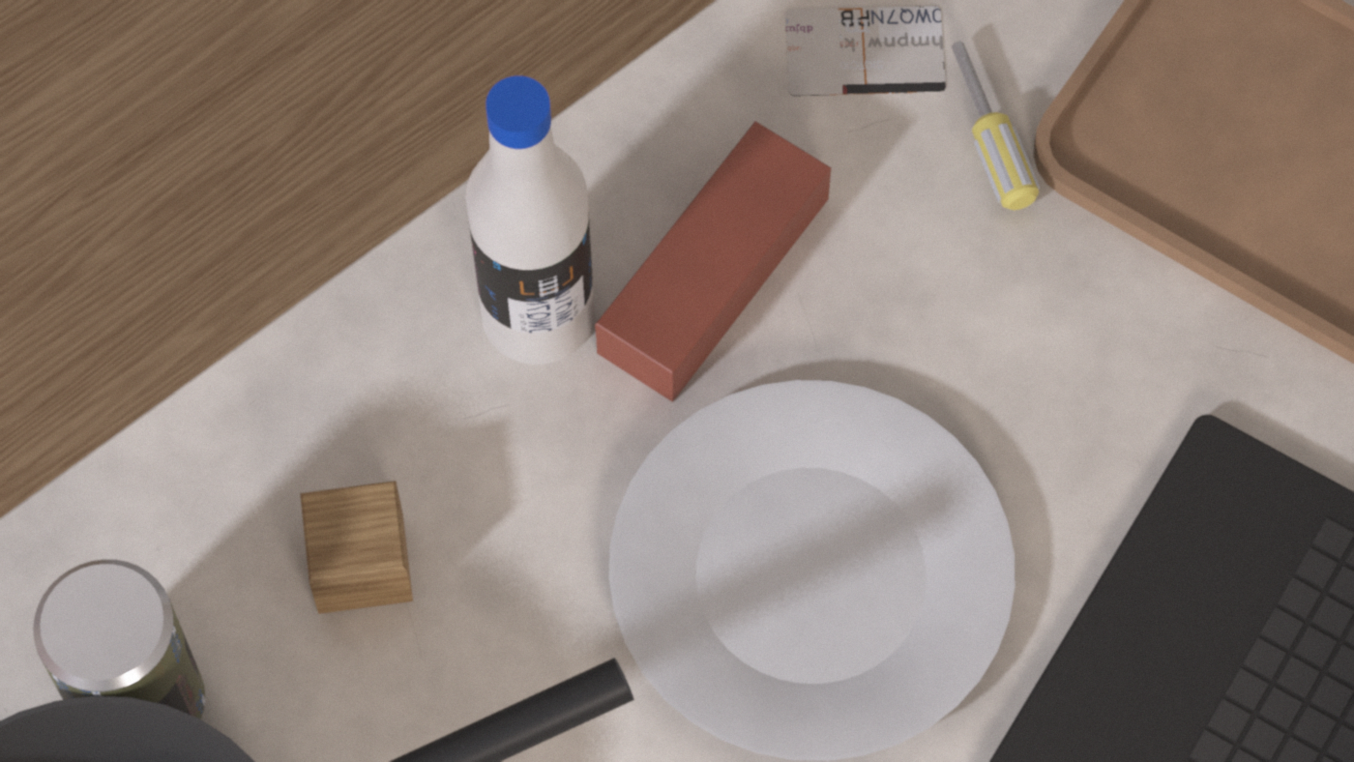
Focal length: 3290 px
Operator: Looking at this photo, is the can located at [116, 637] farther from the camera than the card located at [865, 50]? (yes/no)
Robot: no
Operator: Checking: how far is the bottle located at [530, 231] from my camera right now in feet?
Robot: about 5.3 feet
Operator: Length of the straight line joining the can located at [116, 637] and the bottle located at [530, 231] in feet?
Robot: about 0.9 feet
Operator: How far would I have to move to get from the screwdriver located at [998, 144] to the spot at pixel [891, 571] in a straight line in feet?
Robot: about 0.8 feet
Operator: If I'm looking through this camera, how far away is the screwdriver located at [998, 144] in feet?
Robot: about 5.8 feet
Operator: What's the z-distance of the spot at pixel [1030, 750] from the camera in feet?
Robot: about 5.4 feet
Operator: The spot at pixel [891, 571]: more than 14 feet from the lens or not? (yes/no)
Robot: no
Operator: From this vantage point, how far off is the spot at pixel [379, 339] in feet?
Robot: about 5.7 feet
